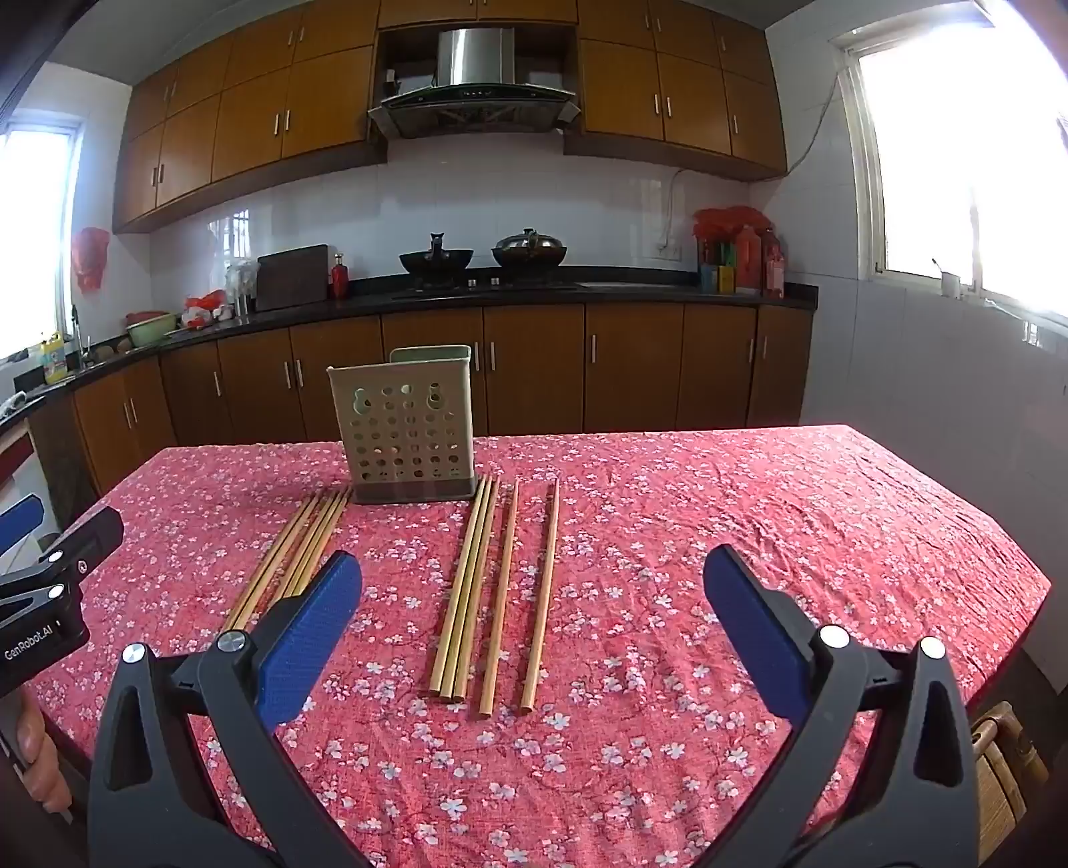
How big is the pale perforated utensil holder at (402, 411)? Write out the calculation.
Physical size ≈ 15.9 cm
Edge pixels: (398, 348), (405, 502)
Apparent size = sqrt((405 - 398)^2 + (502 - 348)^2) = 154 px
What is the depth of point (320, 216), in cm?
170.5
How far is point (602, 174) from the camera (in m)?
1.816
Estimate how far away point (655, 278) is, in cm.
204.1
